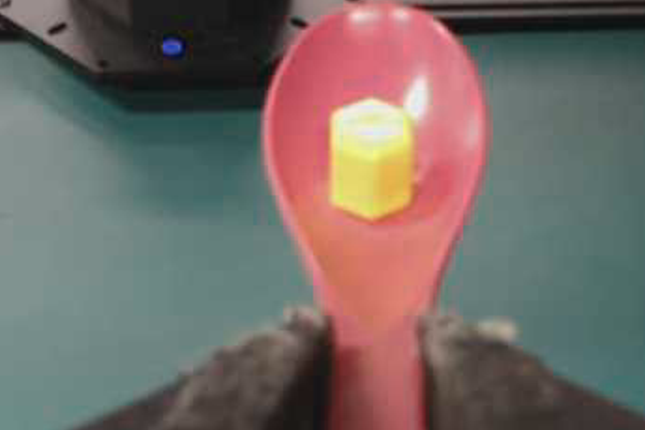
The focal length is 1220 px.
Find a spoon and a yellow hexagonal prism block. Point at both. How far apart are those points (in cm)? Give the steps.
Spoon: at (374, 271), depth ≈ 18.3 cm
Yellow hexagonal prism block: at (370, 154), depth ≈ 19.1 cm
Offset in the image plane ≈ 1.8 cm
Depth offset = 19.1 − 18.3 = 0.8 cm
Distance = √(offset in the image plane² + depth offset²) = √(1.8² + 0.8²) = 2.0 cm
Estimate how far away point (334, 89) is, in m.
0.21
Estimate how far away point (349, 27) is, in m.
0.22
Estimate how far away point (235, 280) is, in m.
0.55
